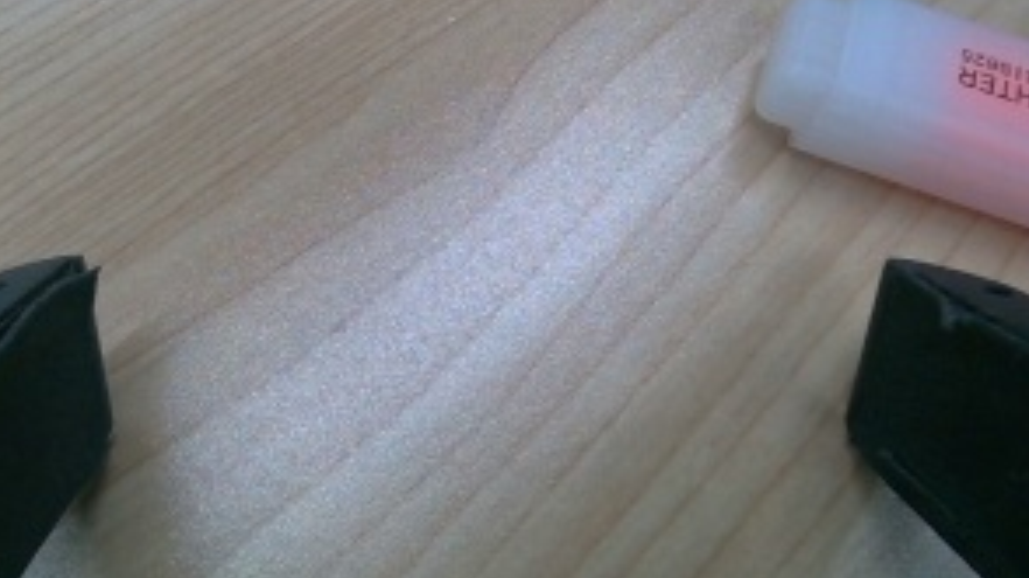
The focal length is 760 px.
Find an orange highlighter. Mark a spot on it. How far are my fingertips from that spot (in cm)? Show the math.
Where the fingertips would meet: pixel (498, 311), depth ≈ 11.2 cm
Orange highlighter: pixel (988, 124), depth ≈ 9.8 cm
Ahead = object depth - fingertip depth = 9.8 - 11.2 = -1.4 cm
Right of the fingertips ≈ 6.3 cm
Down from the fingertips ≈ -2.5 cm
Distance = √(ahead² + right² + down²) = √((-1.4)² + 6.3² + (-2.5)²) = 6.9 cm
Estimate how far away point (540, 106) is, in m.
0.115
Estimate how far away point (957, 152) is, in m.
0.100
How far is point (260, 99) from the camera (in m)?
0.115
